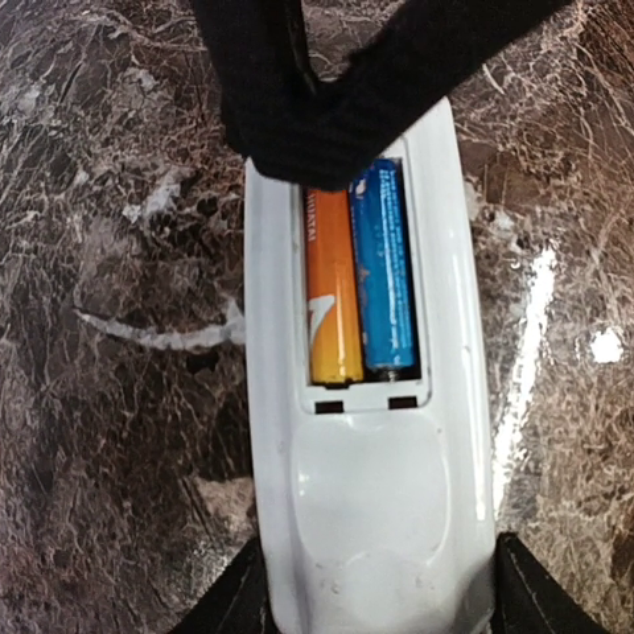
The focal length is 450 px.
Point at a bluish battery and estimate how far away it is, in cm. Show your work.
Location: (382, 271)
Endpoints: (355, 271), (408, 267)
Span in the image = √((408 − 355)² + (271 − 267)²) = 53 px
Actual span ≈ 1.0 cm
Distance = focal length × actual span ÷ span in the image = 450 × 1.0 ÷ 53 = 8.5 cm
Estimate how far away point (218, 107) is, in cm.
11.6
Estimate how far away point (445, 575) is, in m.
0.08
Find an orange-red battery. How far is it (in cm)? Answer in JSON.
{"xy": [333, 300], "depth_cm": 8.6}
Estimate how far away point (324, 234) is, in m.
0.09
